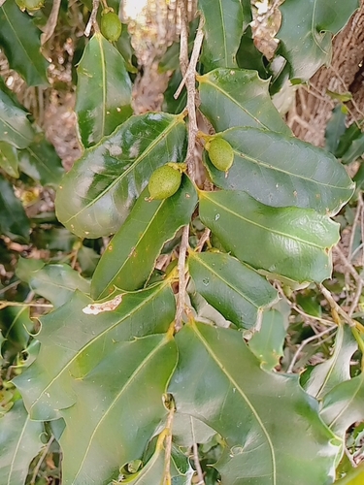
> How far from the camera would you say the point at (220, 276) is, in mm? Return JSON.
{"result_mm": 254}
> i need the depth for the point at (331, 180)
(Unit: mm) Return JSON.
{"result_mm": 273}
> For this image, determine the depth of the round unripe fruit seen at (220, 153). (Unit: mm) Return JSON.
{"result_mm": 259}
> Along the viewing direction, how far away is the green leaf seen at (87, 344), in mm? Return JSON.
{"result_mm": 258}
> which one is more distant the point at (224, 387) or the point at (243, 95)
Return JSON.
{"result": "point at (243, 95)"}
